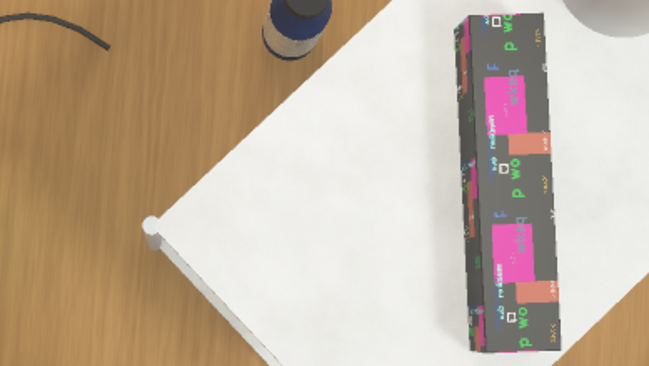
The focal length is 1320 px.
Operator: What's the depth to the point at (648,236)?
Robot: 31.7 inches
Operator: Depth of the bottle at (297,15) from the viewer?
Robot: 35.1 inches
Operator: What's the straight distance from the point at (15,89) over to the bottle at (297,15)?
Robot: 9.4 inches
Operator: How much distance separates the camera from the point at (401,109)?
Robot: 31.3 inches
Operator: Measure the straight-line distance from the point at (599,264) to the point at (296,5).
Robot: 10.2 inches
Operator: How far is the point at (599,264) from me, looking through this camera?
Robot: 31.5 inches
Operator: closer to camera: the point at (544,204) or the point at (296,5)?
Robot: The point at (544,204)
